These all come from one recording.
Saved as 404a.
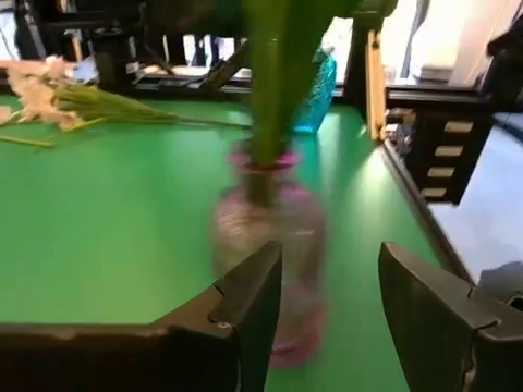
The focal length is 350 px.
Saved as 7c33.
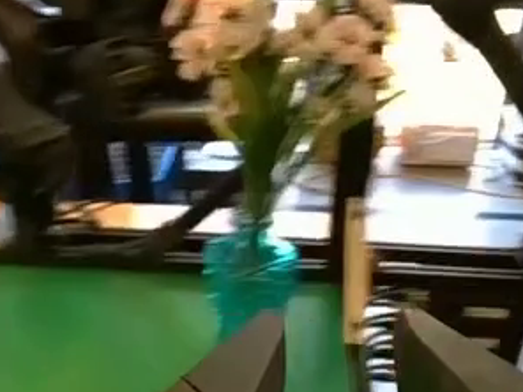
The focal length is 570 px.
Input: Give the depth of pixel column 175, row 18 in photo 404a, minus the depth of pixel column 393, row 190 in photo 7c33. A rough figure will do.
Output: -3043 millimetres
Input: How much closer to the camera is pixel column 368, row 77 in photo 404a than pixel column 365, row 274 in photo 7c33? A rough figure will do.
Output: 103 millimetres
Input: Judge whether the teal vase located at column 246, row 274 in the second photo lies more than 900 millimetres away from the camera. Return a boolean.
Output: false
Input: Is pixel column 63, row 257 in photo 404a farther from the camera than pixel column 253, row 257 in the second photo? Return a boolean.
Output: false
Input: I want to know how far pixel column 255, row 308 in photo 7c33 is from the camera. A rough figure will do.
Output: 564 millimetres
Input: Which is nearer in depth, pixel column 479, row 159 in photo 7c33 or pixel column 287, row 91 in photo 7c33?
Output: pixel column 287, row 91 in photo 7c33
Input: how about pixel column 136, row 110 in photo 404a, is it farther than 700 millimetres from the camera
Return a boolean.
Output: false
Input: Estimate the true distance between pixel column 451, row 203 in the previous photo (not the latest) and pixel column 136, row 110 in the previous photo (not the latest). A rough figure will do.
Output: 576 millimetres
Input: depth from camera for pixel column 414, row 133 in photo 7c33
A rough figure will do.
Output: 3487 millimetres
